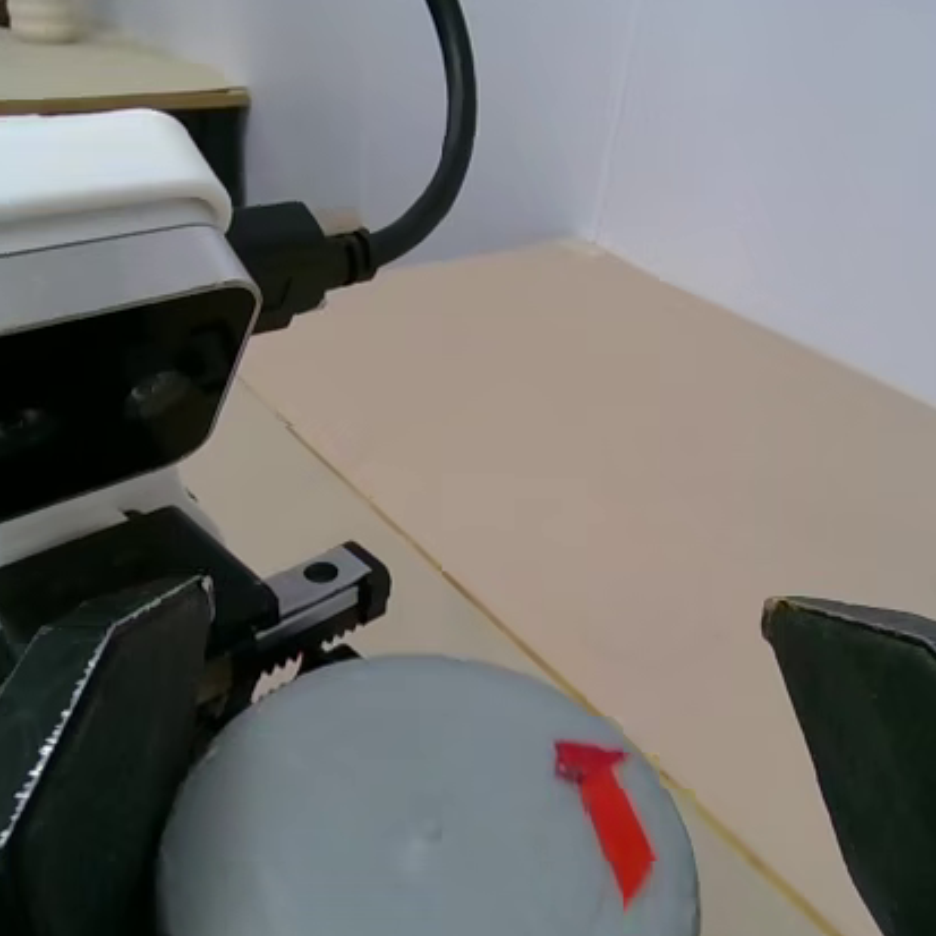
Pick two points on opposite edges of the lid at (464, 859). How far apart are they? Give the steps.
Real size ≈ 4.6 cm
Opposite edges: (175, 811), (694, 898)
Size in pixels = √((694 − 175)² + (898 − 811)²) = 526 px
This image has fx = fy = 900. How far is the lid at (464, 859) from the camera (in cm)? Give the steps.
Distance from the camera = focal length × real size / size in pixels = 900 × 4.6 / 526 = 7.9 cm
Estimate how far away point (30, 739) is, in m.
0.063
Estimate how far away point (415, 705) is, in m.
0.091
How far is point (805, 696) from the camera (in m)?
0.091
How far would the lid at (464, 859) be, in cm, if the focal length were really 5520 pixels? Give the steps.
Distance from the camera = focal length × real size / size in pixels = 5520 × 4.6 / 526 = 48.3 cm
